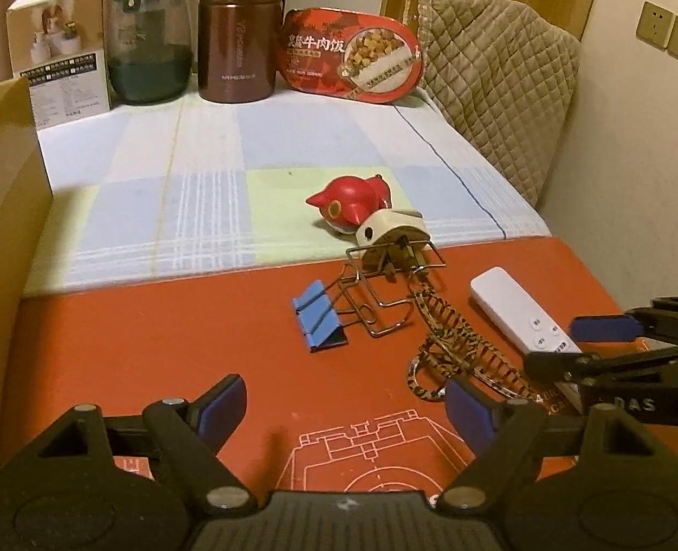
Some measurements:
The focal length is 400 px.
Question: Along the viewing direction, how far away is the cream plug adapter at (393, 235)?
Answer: The cream plug adapter at (393, 235) sits about 27.7 centimetres away.

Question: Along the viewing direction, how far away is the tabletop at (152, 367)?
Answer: The tabletop at (152, 367) sits about 21.9 centimetres away.

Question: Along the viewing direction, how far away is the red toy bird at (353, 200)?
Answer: The red toy bird at (353, 200) sits about 29.8 centimetres away.

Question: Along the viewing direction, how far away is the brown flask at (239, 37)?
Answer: The brown flask at (239, 37) sits about 44.1 centimetres away.

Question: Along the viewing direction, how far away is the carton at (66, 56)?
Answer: The carton at (66, 56) sits about 37.1 centimetres away.

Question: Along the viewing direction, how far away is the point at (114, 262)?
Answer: The point at (114, 262) sits about 27.3 centimetres away.

